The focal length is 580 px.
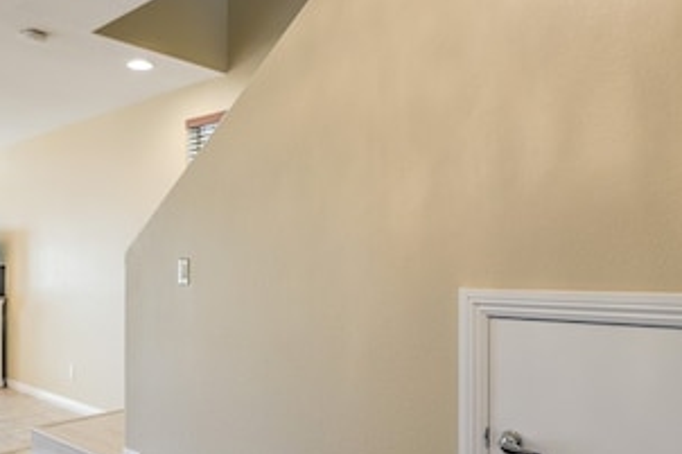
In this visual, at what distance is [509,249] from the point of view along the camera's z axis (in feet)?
5.46

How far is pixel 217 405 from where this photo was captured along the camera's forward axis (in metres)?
2.28

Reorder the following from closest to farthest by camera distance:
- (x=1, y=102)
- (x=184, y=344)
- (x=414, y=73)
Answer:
1. (x=414, y=73)
2. (x=184, y=344)
3. (x=1, y=102)

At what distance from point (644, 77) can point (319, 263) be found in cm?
104

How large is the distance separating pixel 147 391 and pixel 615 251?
1988 millimetres

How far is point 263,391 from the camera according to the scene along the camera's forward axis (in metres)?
2.15

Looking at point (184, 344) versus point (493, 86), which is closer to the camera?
point (493, 86)

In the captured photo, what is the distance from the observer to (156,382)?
2.52 metres

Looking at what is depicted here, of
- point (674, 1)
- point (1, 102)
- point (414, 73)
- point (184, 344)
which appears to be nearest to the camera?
point (674, 1)

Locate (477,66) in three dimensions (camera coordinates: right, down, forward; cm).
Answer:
(36, -44, 174)

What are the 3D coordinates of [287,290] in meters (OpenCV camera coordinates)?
(-0.21, 0.23, 2.09)

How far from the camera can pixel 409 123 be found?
1841 mm

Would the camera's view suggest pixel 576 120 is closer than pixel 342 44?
Yes

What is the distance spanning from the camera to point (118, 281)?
14.7 ft

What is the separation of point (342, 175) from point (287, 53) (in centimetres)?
51

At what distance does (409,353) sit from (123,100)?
11.5 feet

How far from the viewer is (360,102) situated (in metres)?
1.94

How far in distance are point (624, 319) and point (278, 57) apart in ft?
4.55

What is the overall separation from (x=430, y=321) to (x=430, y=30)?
0.86m

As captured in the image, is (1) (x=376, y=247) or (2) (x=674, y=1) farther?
(1) (x=376, y=247)

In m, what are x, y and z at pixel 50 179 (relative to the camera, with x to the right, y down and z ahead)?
(-2.80, -0.46, 5.25)

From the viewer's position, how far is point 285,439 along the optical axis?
6.80 ft

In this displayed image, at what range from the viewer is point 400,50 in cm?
187
